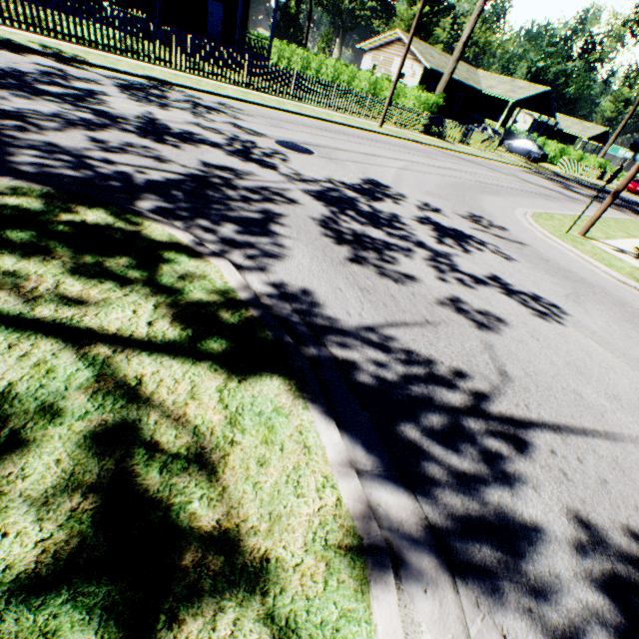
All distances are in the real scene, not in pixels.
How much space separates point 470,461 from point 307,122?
13817mm

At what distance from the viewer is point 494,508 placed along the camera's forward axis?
2.16 m

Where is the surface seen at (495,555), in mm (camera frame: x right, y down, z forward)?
(1064, 1426, 1930)

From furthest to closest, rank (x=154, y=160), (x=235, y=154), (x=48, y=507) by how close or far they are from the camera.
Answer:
(x=235, y=154) > (x=154, y=160) > (x=48, y=507)

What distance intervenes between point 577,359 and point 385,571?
3.90 metres

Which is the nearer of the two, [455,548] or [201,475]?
[201,475]

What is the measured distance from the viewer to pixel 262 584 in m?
1.46

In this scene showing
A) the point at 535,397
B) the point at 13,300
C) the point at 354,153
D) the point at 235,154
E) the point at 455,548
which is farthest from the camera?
the point at 354,153

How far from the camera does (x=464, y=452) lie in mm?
2451

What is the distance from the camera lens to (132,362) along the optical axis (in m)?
2.15

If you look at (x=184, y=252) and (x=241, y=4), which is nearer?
(x=184, y=252)

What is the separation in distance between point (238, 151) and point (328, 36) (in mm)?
79007

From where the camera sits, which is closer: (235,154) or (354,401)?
(354,401)

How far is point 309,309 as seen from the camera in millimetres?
3338

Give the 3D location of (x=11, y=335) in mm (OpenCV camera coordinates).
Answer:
(-1988, 106, 2062)

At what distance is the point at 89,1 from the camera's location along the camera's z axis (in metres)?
21.0

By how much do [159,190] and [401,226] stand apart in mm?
4167

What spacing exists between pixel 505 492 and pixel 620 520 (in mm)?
944

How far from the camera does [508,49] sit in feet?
254

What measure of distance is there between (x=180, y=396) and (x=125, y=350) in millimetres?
548

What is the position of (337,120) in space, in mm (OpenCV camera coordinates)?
(872, -9400, 15078)

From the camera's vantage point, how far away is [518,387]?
10.7 feet

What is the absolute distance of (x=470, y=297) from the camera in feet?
15.2
